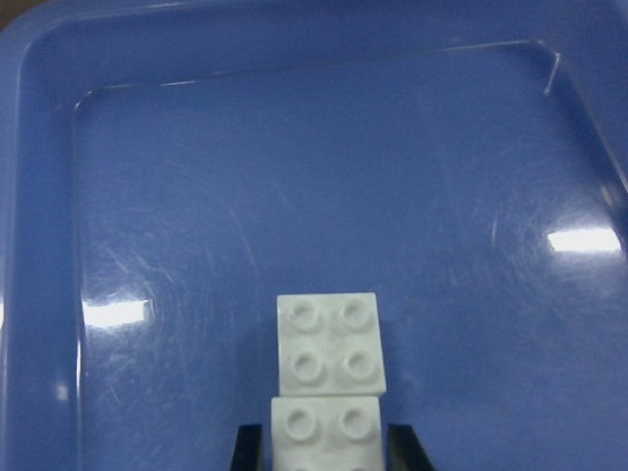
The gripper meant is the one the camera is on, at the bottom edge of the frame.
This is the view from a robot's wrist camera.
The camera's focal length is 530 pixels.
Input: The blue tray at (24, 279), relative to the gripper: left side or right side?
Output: left
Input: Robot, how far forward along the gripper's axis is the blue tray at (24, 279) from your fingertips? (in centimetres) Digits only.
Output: 1.4
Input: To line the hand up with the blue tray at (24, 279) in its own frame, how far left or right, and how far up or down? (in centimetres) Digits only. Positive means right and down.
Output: [-9.6, -5.3]
